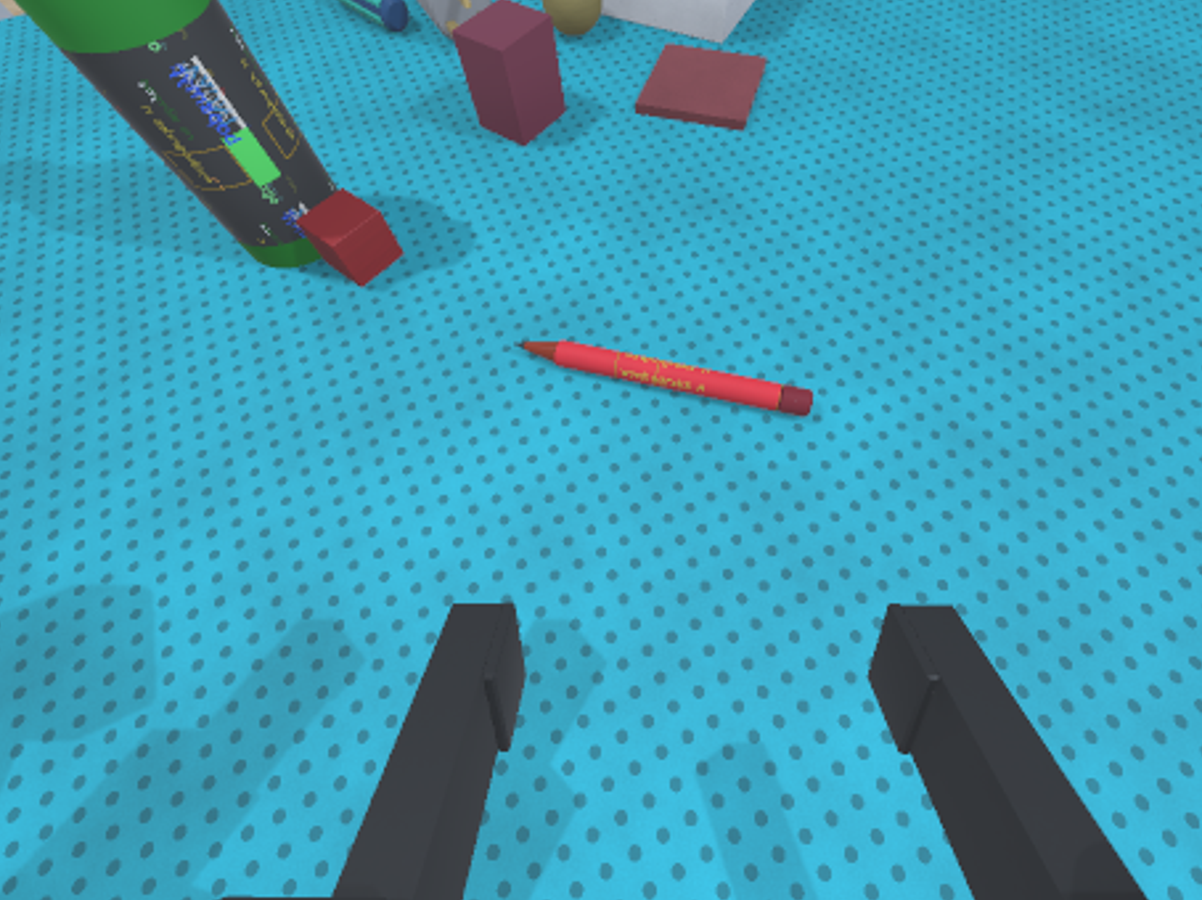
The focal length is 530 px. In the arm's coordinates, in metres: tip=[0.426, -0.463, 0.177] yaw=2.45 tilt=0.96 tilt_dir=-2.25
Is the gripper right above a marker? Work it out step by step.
Marker: at (676, 377)
Going straight down, the gripper lands at: (678, 662)
Error right in the picture ≈ 0.002 m
Error up in the picture ≈ 0.108 m
Picture right, in the arm's axes = (cos(yaw), sin(yaw)) = (cos(2.45), sin(2.45)) = (-0.770, 0.638)
Picture up, in the arm's axes = (-sin(yaw), cos(yaw)) = (-0.638, -0.770)
Move = error right × picture right + error up × picture up = 0.002 × (-0.770, 0.638) + 0.108 × (-0.638, -0.770) = (-0.070, -0.082) m
Target = tip + move = (0.426, -0.463) + (-0.070, -0.082) = (0.356, -0.545) m
Distance to move = √((-0.070)² + (-0.082)²) = 0.108 m
Lined up (within 0.02 m)? 0.108 ≥ 0.02, so no
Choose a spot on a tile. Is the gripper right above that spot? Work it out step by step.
Tile: at (702, 86)
Going straight down, the gripper lands at: (678, 662)
Error right in the picture ≈ 0.025 m
Error up in the picture ≈ 0.319 m
Picture right, in the arm's axes = (cos(yaw), sin(yaw)) = (cos(2.45), sin(2.45)) = (-0.770, 0.638)
Picture up, in the arm's axes = (-sin(yaw), cos(yaw)) = (-0.638, -0.770)
Move = error right × picture right + error up × picture up = 0.025 × (-0.770, 0.638) + 0.319 × (-0.638, -0.770) = (-0.223, -0.230) m
Target = tip + move = (0.426, -0.463) + (-0.223, -0.230) = (0.203, -0.693) m
Distance to move = √((-0.223)² + (-0.230)²) = 0.320 m
Lined up (within 0.02 m)? 0.320 ≥ 0.02, so no
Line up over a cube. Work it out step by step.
Cube: at (350, 236)
Going straight down, the gripper lands at: (678, 662)
Error right in the picture ≈ -0.146 m
Error up in the picture ≈ 0.178 m
Picture right, in the arm's axes = (cos(yaw), sin(yaw)) = (cos(2.45), sin(2.45)) = (-0.770, 0.638)
Picture up, in the arm's axes = (-sin(yaw), cos(yaw)) = (-0.638, -0.770)
Move = error right × picture right + error up × picture up = -0.146 × (-0.770, 0.638) + 0.178 × (-0.638, -0.770) = (-0.001, -0.230) m
Target = tip + move = (0.426, -0.463) + (-0.001, -0.230) = (0.425, -0.693) m
Distance to move = √((-0.001)² + (-0.230)²) = 0.230 m
Already lined up (within 0.02 m)? 0.230 ≥ 0.02, so no
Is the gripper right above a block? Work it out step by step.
Block: at (512, 70)
Going straight down, the gripper lands at: (678, 662)
Error right in the picture ≈ -0.079 m
Error up in the picture ≈ 0.279 m
Picture right, in the arm's axes = (cos(yaw), sin(yaw)) = (cos(2.45), sin(2.45)) = (-0.770, 0.638)
Picture up, in the arm's axes = (-sin(yaw), cos(yaw)) = (-0.638, -0.770)
Move = error right × picture right + error up × picture up = -0.079 × (-0.770, 0.638) + 0.279 × (-0.638, -0.770) = (-0.117, -0.265) m
Target = tip + move = (0.426, -0.463) + (-0.117, -0.265) = (0.309, -0.728) m
Distance to move = √((-0.117)² + (-0.265)²) = 0.290 m
Lined up (within 0.02 m)? 0.290 ≥ 0.02, so no
